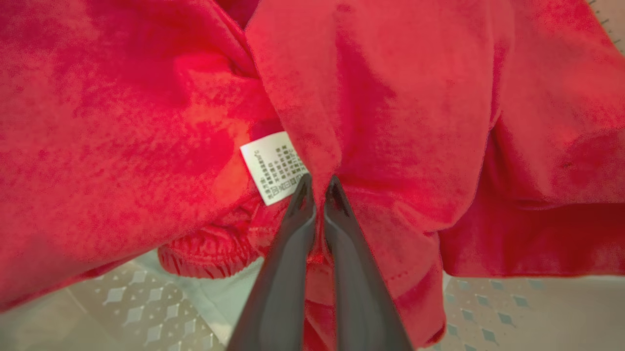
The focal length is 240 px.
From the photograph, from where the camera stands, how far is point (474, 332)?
121mm

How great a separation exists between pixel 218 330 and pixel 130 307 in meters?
0.055

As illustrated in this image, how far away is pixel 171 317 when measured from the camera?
0.130 m

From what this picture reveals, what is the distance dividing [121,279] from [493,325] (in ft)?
0.644

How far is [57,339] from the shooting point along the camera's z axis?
8.6cm

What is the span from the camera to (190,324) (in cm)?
13.6

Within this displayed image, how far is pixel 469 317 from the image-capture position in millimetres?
128

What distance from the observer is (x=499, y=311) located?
0.120m

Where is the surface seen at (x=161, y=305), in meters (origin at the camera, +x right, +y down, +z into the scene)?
(-0.086, 0.068, 0.130)

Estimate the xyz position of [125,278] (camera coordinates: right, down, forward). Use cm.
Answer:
(-10.1, 5.0, 12.3)

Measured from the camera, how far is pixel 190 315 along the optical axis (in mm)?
141

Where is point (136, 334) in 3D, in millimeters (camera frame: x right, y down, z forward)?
(-87, 73, 111)

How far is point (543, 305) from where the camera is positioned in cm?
10.8

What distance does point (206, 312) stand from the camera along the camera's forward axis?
0.149 m
